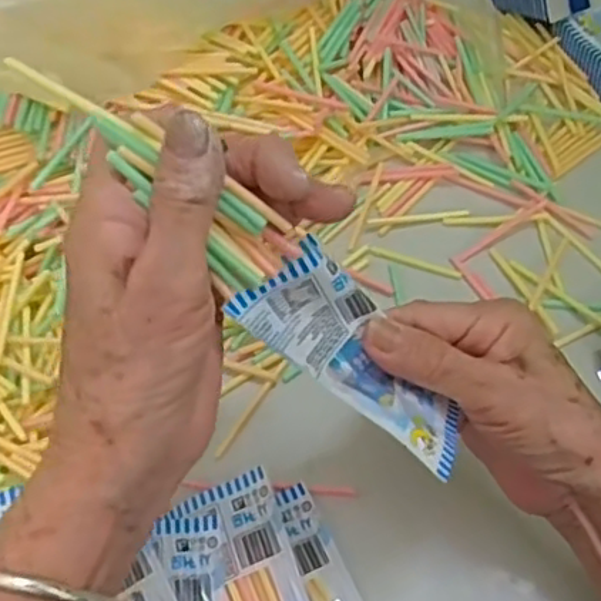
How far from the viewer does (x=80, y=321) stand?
0.846 feet

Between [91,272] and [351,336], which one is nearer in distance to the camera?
[91,272]

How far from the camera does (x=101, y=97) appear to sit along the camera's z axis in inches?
18.17

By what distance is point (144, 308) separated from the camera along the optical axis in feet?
0.818

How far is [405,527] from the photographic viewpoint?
1.242 feet

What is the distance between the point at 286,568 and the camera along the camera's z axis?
1.179 ft

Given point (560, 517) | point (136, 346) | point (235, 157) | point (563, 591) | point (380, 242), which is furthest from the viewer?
point (380, 242)

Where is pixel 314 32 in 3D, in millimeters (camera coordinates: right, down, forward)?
(9, -168, 498)

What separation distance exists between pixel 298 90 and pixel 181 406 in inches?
11.07

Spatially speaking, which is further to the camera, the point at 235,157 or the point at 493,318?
the point at 493,318

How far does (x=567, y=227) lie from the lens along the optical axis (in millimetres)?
447

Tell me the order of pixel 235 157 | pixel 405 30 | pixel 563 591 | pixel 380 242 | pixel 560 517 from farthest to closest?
pixel 405 30
pixel 380 242
pixel 563 591
pixel 560 517
pixel 235 157

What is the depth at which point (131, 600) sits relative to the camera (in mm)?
367

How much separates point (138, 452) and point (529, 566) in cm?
20.1

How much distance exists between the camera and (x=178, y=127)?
0.260 meters

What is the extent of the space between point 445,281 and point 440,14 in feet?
0.691

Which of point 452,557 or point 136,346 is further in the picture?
point 452,557

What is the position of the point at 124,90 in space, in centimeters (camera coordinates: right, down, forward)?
(-9.8, -11.9, 46.2)

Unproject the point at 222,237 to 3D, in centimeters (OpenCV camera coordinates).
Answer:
(-2.7, -2.3, 29.0)

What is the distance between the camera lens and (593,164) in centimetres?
46.7

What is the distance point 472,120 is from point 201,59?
168 mm

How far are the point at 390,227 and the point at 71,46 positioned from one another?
0.669 feet

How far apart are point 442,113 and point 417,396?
23.8 cm
